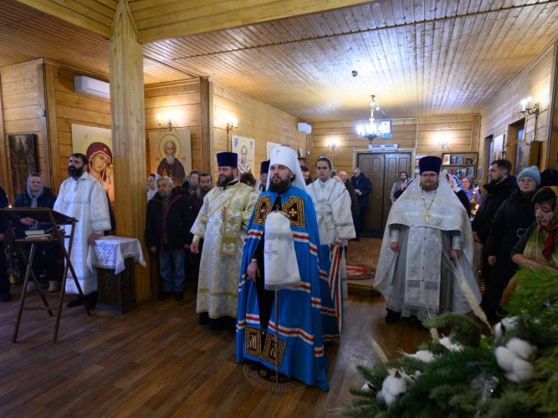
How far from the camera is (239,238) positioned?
11.8 feet

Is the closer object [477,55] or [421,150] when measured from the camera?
[477,55]

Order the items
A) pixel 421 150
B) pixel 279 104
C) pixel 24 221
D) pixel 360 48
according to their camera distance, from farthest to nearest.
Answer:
pixel 421 150
pixel 279 104
pixel 360 48
pixel 24 221

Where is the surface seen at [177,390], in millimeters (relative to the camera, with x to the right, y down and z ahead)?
(-775, 1394, 2611)

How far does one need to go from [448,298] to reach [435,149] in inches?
327

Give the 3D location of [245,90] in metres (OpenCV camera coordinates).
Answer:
(-0.76, -2.69, 7.77)

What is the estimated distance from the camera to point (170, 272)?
15.1ft

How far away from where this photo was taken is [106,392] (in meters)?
2.57

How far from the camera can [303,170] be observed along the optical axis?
5609 millimetres

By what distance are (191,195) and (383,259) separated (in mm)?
2710

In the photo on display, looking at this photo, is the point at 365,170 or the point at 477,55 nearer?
the point at 477,55

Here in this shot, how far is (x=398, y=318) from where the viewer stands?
3912 mm

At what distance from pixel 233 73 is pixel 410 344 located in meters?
5.43

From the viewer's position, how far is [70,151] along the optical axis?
5792mm

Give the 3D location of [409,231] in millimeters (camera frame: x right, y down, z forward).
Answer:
(1396, 238, 3689)

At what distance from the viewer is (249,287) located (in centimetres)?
289

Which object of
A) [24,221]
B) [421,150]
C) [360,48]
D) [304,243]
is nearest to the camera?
[304,243]

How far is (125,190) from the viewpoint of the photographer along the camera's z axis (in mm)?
4243

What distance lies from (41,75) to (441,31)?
593cm

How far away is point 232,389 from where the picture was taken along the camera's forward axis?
2.63 meters

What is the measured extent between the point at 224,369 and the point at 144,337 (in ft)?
3.51

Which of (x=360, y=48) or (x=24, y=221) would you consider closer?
(x=24, y=221)

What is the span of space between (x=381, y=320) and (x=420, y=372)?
127 inches
